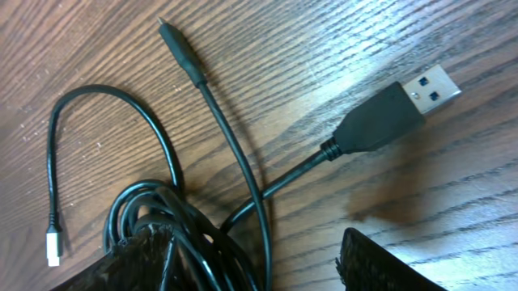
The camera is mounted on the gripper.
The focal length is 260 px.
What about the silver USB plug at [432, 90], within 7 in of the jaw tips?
yes
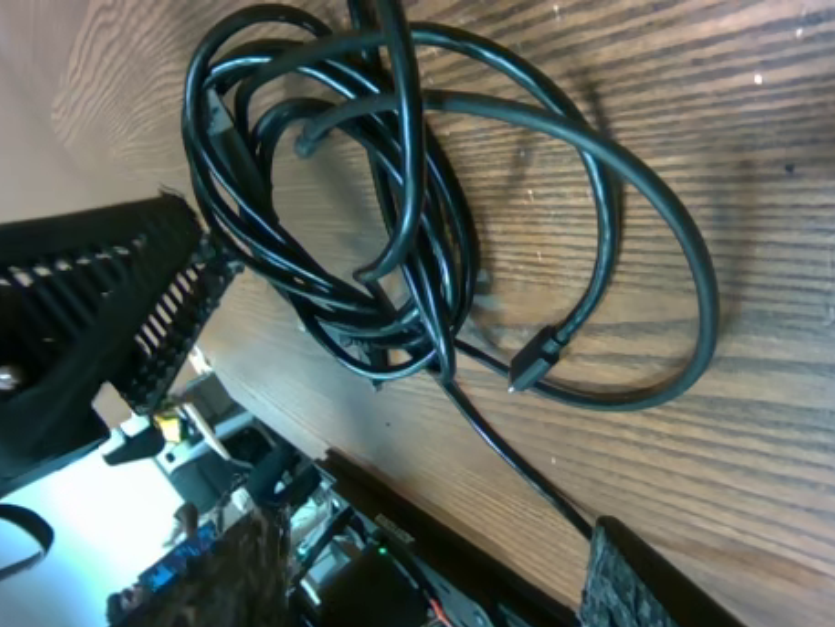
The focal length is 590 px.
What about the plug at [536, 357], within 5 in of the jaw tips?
yes
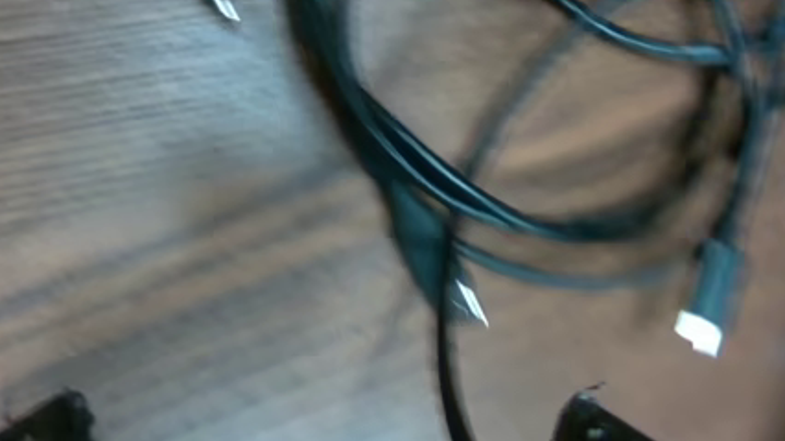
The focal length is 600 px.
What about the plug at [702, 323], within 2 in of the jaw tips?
no
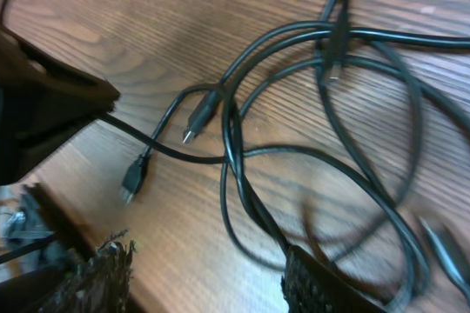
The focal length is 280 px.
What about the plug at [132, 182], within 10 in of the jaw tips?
yes
